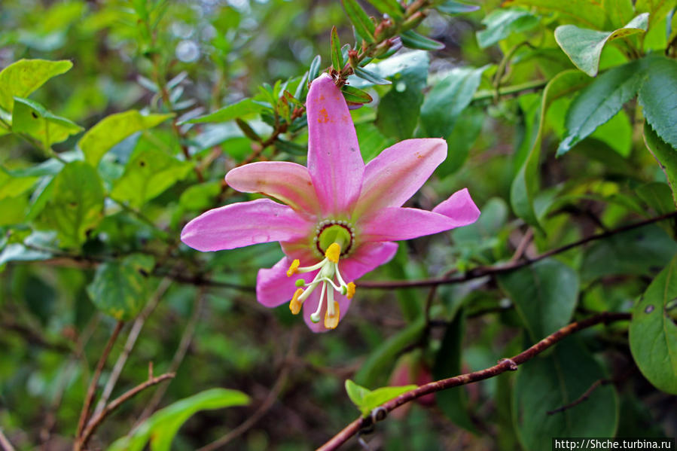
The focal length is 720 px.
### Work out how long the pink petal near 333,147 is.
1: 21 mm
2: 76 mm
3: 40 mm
3

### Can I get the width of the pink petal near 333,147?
14 mm

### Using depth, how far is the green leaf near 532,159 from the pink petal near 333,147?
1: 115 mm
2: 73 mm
2

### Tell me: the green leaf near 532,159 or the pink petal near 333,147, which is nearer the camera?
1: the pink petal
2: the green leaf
1

